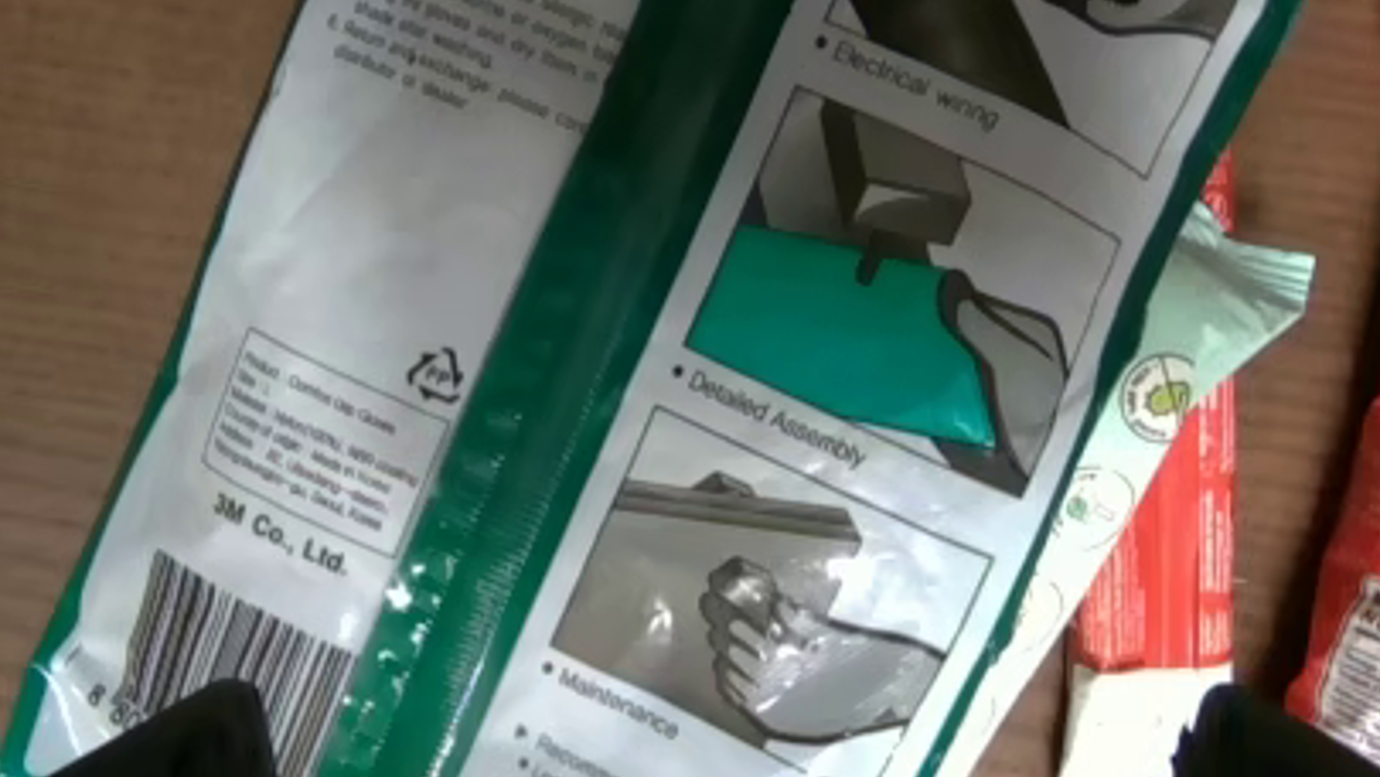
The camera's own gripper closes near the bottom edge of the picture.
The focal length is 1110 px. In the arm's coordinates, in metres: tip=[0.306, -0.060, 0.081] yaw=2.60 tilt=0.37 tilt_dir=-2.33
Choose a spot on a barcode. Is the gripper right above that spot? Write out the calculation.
Barcode: at (206, 638)
Where the gripper would land: (676, 569)
Error right in the image: about -0.068 m
Error up in the image: about -0.014 m
Image right, in the arm's axes = (cos(yaw), sin(yaw)) = (cos(2.60), sin(2.60)) = (-0.857, 0.516)
Image up, in the arm's axes = (-sin(yaw), cos(yaw)) = (-0.516, -0.857)
Move = error right * image right + error up * image up = -0.068 * (-0.857, 0.516) + (-0.014) * (-0.516, -0.857) = (0.066, -0.023) m
Target = tip + move = (0.306, -0.060) + (0.066, -0.023) = (0.372, -0.083) m
Distance to move = sqrt(0.066^2 + (-0.023)^2) = 0.070 m
Lined up (within 0.02 m)? 0.070 >= 0.02, so no
